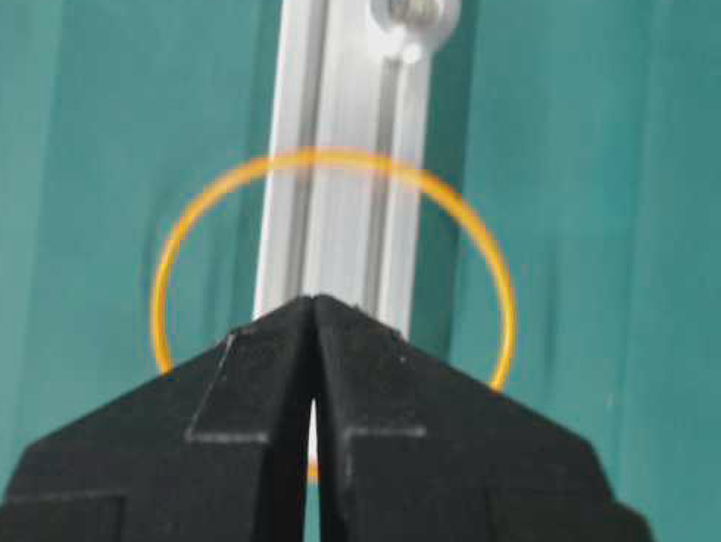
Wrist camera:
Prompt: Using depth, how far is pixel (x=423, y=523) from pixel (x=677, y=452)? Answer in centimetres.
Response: 35.0 centimetres

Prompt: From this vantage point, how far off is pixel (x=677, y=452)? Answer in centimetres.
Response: 39.8 centimetres

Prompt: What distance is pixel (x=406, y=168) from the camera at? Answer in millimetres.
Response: 363 millimetres

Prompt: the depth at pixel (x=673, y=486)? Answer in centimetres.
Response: 39.7 centimetres

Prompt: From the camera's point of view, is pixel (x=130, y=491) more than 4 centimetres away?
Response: yes

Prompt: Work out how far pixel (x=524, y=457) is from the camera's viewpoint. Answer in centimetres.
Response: 8.6 centimetres

